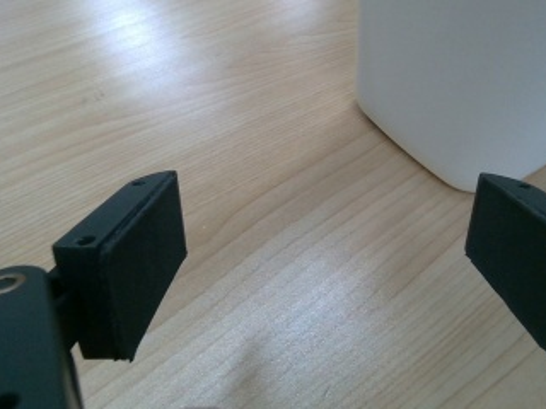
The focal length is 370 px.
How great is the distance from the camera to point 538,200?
80 millimetres

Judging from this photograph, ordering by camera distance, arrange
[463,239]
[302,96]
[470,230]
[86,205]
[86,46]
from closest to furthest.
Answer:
[470,230]
[463,239]
[86,205]
[302,96]
[86,46]

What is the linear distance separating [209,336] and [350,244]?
2.70 inches

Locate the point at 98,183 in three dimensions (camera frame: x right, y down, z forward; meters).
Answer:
(-0.089, -0.011, 0.198)

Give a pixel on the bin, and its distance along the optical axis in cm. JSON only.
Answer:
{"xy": [499, 77], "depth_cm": 11.9}

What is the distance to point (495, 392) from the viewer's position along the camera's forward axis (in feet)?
0.391

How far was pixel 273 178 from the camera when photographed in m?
0.187

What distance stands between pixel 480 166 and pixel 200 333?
133 mm

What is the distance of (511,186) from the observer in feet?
0.284

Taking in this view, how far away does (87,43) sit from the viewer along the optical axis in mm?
283

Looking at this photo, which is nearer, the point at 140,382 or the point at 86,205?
the point at 140,382

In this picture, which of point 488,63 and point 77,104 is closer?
point 488,63

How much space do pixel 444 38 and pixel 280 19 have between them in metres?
0.181

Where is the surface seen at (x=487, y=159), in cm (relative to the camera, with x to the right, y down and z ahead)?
(8.9, -1.9, 14.6)

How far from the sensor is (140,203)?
89mm

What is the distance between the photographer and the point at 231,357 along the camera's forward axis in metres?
0.138

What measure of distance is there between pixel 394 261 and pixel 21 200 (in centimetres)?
18.4

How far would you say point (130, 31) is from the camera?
0.288 metres
